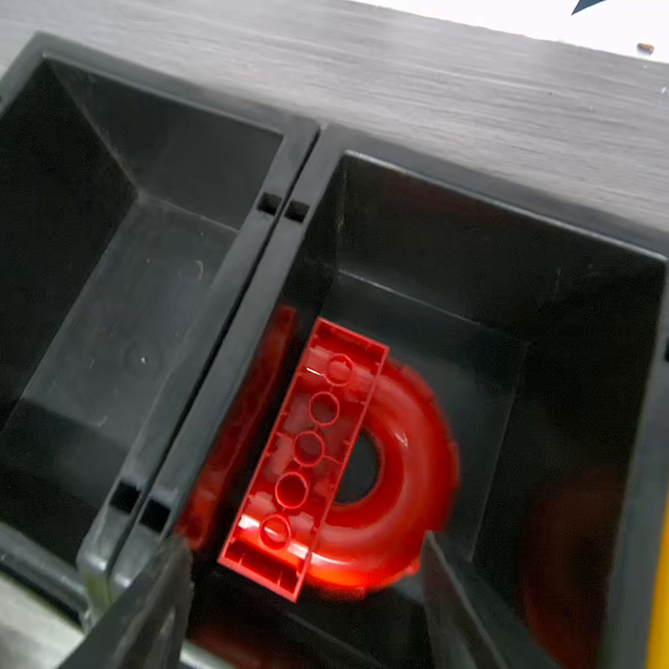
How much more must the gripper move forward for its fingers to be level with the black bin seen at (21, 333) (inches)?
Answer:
3.7 inches from the fingertips.
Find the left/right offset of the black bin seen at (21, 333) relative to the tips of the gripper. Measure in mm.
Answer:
Roughly 131 millimeters left for the black bin seen at (21, 333).
